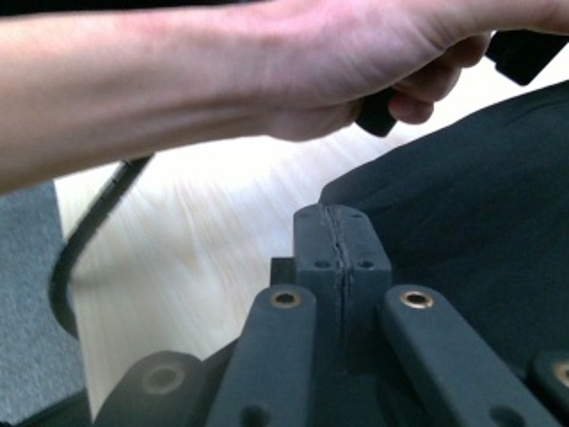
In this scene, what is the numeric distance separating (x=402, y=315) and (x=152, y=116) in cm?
11.9

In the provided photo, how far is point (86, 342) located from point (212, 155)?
0.506 feet

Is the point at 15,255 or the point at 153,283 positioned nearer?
the point at 153,283

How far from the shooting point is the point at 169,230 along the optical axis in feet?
0.847

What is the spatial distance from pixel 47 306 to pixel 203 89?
118.3cm

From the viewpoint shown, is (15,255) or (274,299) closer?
(274,299)

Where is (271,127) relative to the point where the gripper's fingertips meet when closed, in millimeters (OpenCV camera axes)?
(-17, -43, 51)

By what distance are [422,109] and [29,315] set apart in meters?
1.233

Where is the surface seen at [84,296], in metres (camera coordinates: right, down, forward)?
(-0.120, 0.050, 0.234)

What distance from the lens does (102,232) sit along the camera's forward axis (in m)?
0.264

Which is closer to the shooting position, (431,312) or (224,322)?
(431,312)

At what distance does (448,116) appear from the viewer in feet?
0.998

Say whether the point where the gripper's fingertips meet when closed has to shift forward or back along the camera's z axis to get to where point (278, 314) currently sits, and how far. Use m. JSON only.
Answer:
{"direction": "back", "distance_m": 0.046}

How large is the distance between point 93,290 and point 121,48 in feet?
0.517

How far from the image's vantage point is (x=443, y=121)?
11.86 inches

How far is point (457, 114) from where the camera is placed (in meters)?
0.303

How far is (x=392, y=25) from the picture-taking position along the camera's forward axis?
0.127 metres

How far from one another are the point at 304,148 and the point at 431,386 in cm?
25.2

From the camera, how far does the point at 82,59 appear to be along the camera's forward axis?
0.432ft

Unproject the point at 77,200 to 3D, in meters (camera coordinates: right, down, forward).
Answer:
(-0.153, -0.010, 0.288)

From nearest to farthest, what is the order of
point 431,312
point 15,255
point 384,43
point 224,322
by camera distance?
point 431,312 < point 384,43 < point 224,322 < point 15,255

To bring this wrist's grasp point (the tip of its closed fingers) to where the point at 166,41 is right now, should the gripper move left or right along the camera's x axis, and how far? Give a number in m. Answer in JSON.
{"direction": "left", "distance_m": 0.052}

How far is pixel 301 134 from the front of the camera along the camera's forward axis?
167 mm

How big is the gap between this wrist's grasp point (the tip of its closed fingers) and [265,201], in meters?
0.155

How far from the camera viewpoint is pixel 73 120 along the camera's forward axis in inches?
5.54

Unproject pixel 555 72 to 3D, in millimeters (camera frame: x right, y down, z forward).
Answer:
(230, -120, 319)

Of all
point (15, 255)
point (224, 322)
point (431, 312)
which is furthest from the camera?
point (15, 255)
